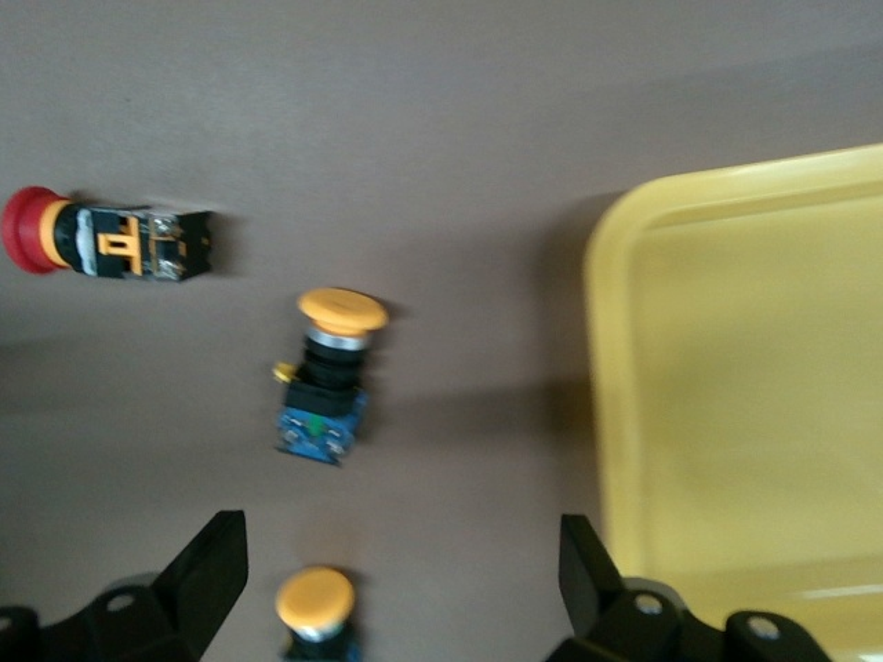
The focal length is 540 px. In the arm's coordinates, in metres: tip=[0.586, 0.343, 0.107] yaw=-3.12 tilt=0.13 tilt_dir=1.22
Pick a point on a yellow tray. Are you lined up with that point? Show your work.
Yellow tray: pixel (745, 388)
Where the gripper would land: (431, 400)
Error right in the image ≈ 0.155 m
Error up in the image ≈ 0.007 m
Image right, in the arm's axes = (cos(yaw), sin(yaw)) = (cos(-3.12), sin(-3.12)) = (-1.000, -0.022)
Image up, in the arm's axes = (-sin(yaw), cos(yaw)) = (0.022, -1.000)
Move = error right * image right + error up * image up = 0.155 * (-1.000, -0.022) + 0.007 * (0.022, -1.000) = (-0.155, -0.010) m
Goal = tip + move = (0.586, 0.343) + (-0.155, -0.010) = (0.431, 0.333) m
Distance to move = sqrt((-0.155)^2 + (-0.010)^2) = 0.155 m
Lined up (within 0.02 m)? 0.155 >= 0.02, so no
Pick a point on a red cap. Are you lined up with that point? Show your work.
Red cap: pixel (28, 231)
Where the gripper would land: (431, 400)
Error right in the image ≈ -0.169 m
Error up in the image ≈ 0.089 m
Image right, in the arm's axes = (cos(yaw), sin(yaw)) = (cos(-3.12), sin(-3.12)) = (-1.000, -0.022)
Image up, in the arm's axes = (-sin(yaw), cos(yaw)) = (0.022, -1.000)
Move = error right * image right + error up * image up = -0.169 * (-1.000, -0.022) + 0.089 * (0.022, -1.000) = (0.171, -0.085) m
Goal = tip + move = (0.586, 0.343) + (0.171, -0.085) = (0.757, 0.258) m
Distance to move = sqrt(0.171^2 + (-0.085)^2) = 0.191 m
Lined up (within 0.02 m)? 0.191 >= 0.02, so no
